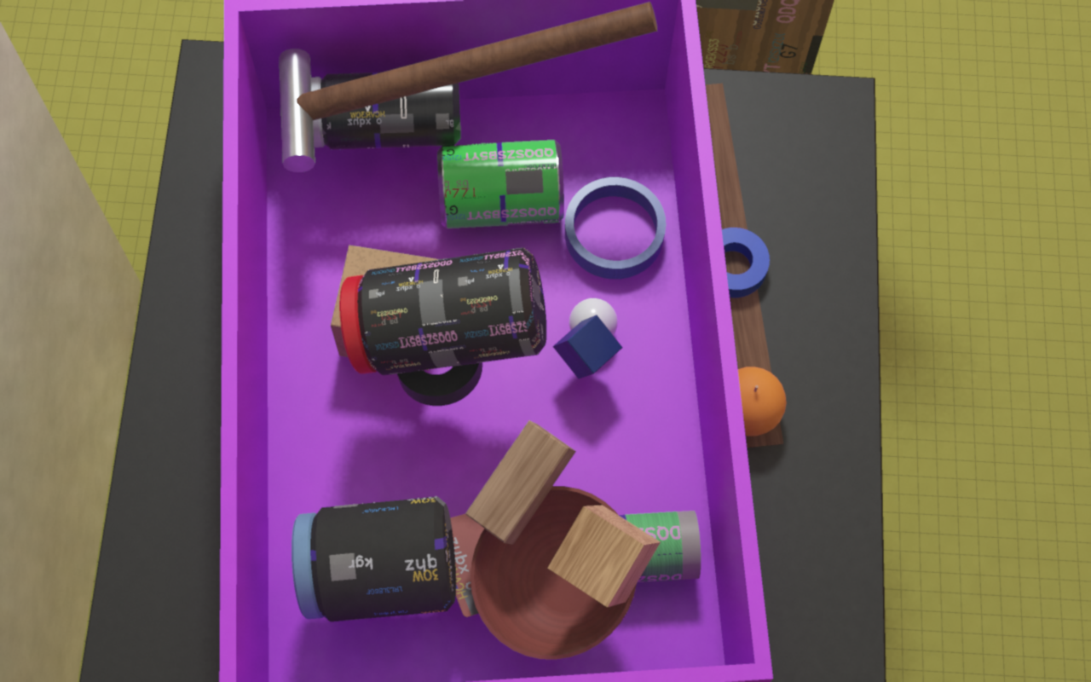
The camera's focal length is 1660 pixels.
What's the depth to the spot at x=479, y=174, in m? Leave out the unit.
1.46
the jar at x=374, y=560 or the can at x=500, y=184 nearer to camera
jar
What depth would a depth sensor at the camera report for the spot at x=505, y=343, in m? Leave out the unit.
1.29
From where this photo was taken, how far away is the spot at x=454, y=666, in m? Leave out the unit.
1.37
Is the cube at x=603, y=555 in excess of 0.9 metres from the lens?
yep
